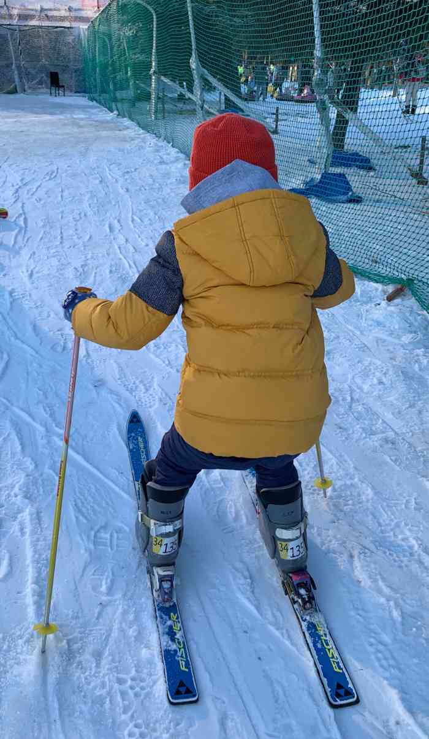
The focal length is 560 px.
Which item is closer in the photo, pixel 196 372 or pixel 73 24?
pixel 196 372

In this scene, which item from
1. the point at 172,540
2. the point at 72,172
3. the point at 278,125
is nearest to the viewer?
the point at 172,540

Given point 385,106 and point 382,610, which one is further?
point 385,106

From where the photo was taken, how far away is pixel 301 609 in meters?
2.08

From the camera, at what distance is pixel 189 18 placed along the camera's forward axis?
8.34 metres

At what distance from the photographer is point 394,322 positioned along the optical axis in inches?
171

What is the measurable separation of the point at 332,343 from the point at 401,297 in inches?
36.5

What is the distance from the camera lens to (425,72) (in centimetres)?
684

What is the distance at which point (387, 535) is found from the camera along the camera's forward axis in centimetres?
249

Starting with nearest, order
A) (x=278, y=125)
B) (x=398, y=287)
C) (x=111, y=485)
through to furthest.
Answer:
1. (x=111, y=485)
2. (x=398, y=287)
3. (x=278, y=125)

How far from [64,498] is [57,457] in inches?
12.3

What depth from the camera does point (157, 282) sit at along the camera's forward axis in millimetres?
1642

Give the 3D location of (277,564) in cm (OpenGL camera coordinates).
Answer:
(25, -77, -220)

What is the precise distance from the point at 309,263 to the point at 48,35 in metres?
29.1

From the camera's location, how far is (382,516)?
2.60 metres

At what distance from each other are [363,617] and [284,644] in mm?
333

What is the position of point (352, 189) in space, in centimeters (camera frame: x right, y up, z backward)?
(188, 247, -761)

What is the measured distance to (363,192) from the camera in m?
8.01

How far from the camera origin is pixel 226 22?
26.6 ft

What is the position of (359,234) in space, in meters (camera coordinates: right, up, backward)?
(1.59, 1.48, -6.11)

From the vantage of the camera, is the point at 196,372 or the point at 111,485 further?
the point at 111,485

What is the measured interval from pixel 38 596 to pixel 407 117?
6.42 meters

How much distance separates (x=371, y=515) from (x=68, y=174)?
22.7 feet
